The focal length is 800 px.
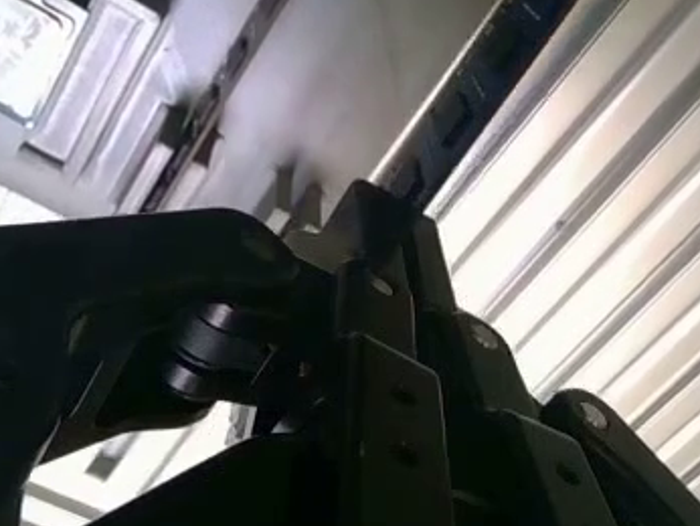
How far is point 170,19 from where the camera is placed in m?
0.211

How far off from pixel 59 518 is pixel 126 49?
19.8 cm

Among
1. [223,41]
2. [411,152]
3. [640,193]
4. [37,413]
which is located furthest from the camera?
[640,193]

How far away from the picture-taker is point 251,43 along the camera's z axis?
0.214m

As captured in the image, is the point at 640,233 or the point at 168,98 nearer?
the point at 168,98

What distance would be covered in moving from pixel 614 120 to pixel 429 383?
0.553ft

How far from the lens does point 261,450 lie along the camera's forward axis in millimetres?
85

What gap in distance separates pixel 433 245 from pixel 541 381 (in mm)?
162

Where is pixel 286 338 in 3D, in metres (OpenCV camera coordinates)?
(-0.009, 0.010, 0.111)

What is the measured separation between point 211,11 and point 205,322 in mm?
130

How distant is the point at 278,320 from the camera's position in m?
0.109

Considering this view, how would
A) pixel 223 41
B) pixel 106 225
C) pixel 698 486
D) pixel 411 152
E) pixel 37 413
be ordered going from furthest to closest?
pixel 698 486, pixel 223 41, pixel 411 152, pixel 106 225, pixel 37 413

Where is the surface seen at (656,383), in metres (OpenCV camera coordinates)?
(0.113, 0.044, 0.293)

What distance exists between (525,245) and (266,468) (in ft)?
0.628

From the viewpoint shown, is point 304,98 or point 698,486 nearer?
point 304,98

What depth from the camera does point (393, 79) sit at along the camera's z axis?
0.222 m

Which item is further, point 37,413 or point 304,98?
point 304,98

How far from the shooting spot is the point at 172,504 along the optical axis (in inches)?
2.95

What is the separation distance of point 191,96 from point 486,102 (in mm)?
107

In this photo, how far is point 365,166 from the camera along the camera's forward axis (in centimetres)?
23.6

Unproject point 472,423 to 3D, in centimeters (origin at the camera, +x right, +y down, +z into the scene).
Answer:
(1.6, 2.1, 10.4)

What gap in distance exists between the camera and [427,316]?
12.6 centimetres

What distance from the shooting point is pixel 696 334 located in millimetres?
282
